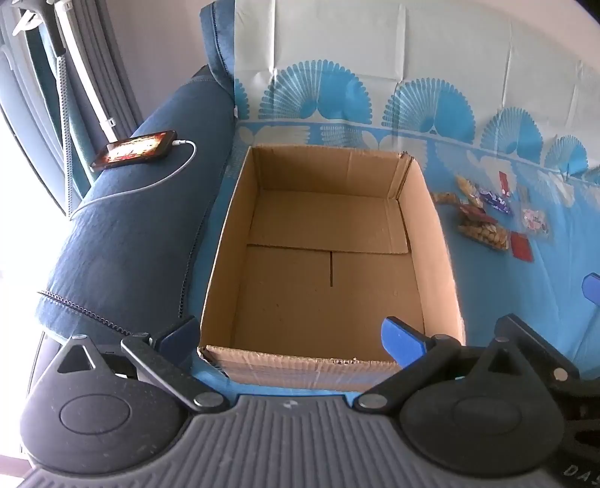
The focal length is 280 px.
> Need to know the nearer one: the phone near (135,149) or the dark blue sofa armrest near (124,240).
The dark blue sofa armrest.
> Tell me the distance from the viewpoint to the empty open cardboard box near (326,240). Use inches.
17.7 inches.
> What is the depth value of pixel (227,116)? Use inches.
22.8 inches.
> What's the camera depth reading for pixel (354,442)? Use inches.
1.8 inches.
